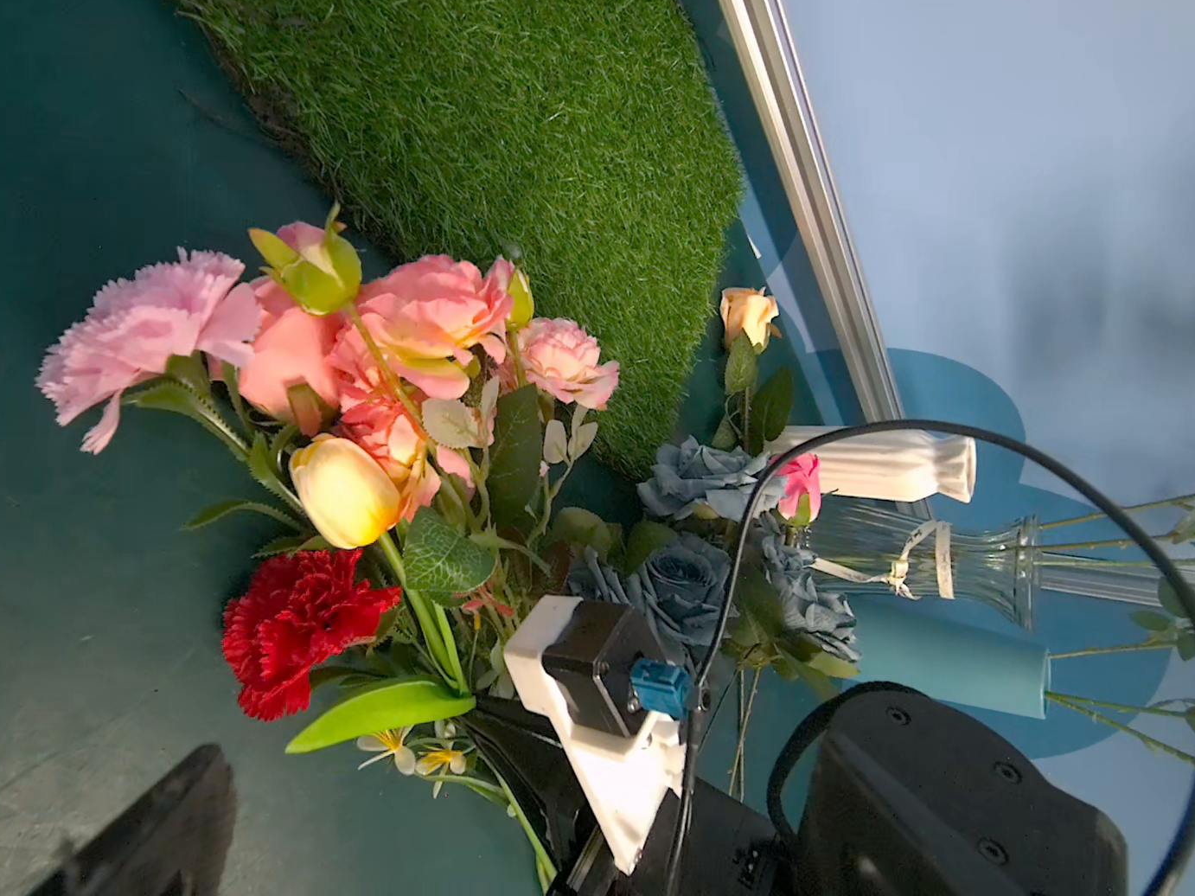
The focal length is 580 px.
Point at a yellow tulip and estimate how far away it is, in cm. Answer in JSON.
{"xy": [344, 487], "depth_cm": 18.3}
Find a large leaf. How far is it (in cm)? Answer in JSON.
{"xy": [448, 562], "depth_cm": 21.6}
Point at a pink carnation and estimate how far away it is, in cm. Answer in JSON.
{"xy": [558, 349], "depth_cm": 27.8}
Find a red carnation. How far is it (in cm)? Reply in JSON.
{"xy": [303, 612], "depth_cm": 21.9}
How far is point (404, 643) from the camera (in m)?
0.240
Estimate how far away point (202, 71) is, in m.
0.224
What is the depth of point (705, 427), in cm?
49.2
